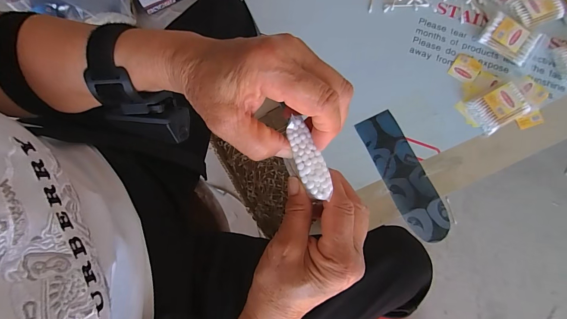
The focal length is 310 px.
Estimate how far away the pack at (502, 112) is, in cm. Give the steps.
Edge pixels: (474, 121), (521, 92)
Physical span ≈ 8.2 cm
Span in pixels = √((521 − 474)² + (121 − 92)²) = 55 px
Depth = focal length × physical span ÷ span in pixels = 310 × 8.2 ÷ 55 = 46.2 cm
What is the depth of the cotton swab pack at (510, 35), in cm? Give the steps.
Edge pixels: (486, 24), (532, 51)
Physical span ≈ 8.1 cm
Span in pixels = √((532 − 486)² + (51 − 24)²) = 53 px
Depth = focal length × physical span ÷ span in pixels = 310 × 8.1 ÷ 53 = 47.4 cm
